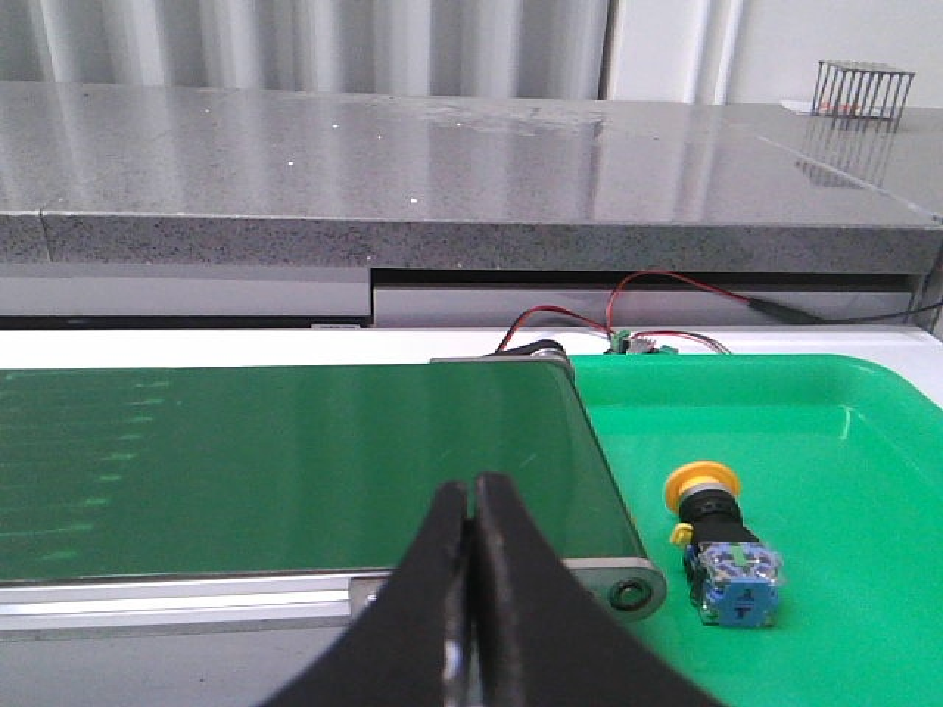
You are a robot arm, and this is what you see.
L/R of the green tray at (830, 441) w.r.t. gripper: Right
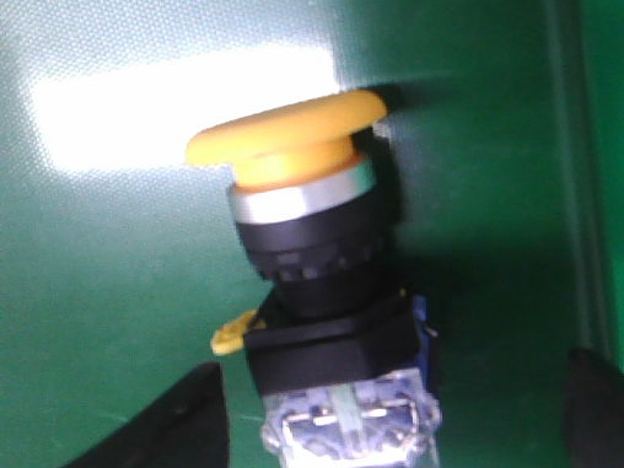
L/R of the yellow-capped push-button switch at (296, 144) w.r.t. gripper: Left
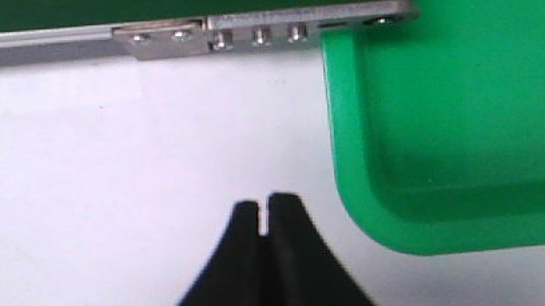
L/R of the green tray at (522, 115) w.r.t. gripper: Right
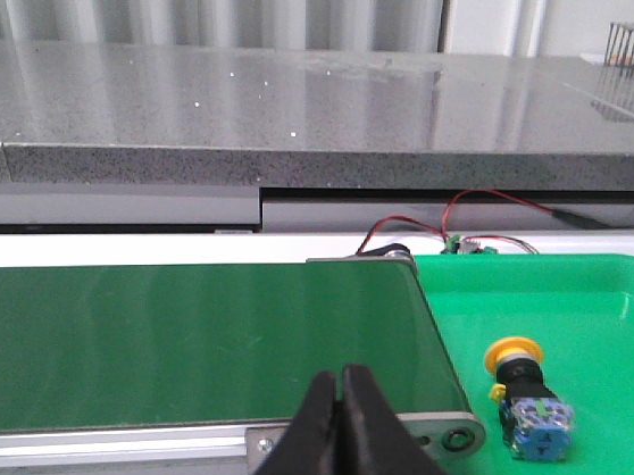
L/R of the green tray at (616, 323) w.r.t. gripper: Right
